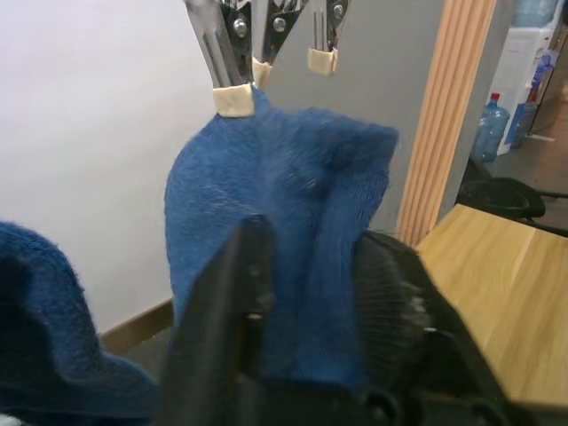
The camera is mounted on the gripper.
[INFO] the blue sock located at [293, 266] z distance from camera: 106 millimetres
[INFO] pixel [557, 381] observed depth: 241 millimetres
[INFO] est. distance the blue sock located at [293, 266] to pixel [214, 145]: 56 millimetres
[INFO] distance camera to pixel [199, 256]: 119 millimetres
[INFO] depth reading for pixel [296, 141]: 98 millimetres
